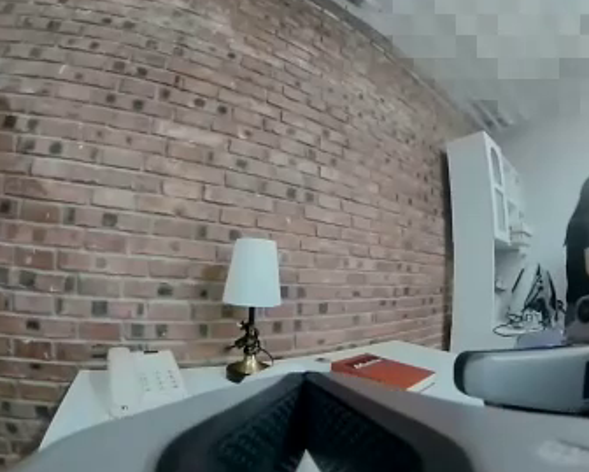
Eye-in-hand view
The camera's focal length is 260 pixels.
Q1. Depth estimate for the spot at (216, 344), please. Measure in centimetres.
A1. 76.3 centimetres

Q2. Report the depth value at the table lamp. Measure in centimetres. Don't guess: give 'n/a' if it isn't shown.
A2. 65.7 centimetres

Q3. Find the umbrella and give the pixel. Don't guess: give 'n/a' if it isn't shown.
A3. n/a

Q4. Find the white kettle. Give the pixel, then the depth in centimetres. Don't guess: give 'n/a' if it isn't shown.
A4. n/a

